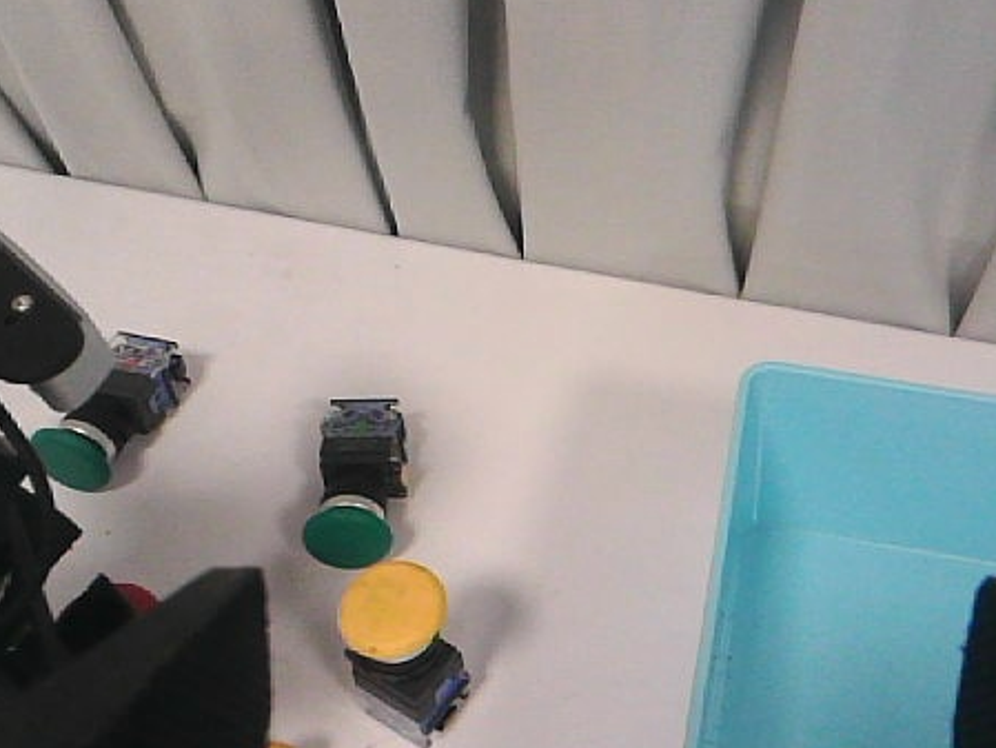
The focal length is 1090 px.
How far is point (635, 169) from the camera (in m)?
0.549
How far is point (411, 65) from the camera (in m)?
0.526
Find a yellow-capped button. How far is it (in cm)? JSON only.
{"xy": [395, 602], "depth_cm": 39.2}
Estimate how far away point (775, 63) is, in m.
0.494
